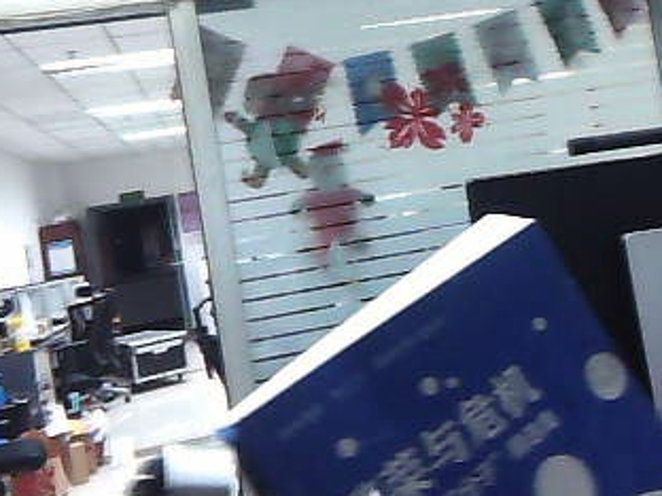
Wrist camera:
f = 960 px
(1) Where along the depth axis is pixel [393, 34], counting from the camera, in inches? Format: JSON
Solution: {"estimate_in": 112.5}
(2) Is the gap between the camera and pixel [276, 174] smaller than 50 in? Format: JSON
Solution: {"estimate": false}
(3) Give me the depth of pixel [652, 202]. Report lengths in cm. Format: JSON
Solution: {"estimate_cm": 110.1}
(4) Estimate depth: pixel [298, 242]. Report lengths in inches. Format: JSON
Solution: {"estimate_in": 110.7}
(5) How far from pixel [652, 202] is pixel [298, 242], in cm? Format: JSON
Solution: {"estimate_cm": 177.5}
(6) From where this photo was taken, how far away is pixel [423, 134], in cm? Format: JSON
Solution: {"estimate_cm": 286.3}
